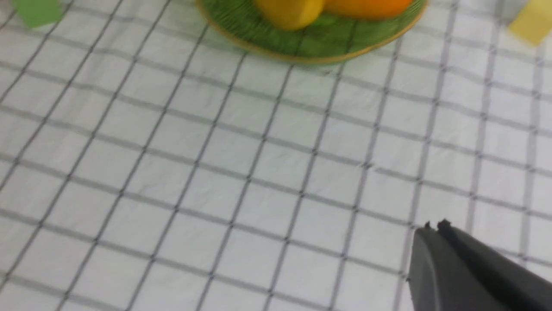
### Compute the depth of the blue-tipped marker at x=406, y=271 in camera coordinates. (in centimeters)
Not in view

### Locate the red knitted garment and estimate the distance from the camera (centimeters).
Not in frame

### From this vantage point, how far off is the plate at x=319, y=58 in centimeters?
37.7

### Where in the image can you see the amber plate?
No amber plate in this image

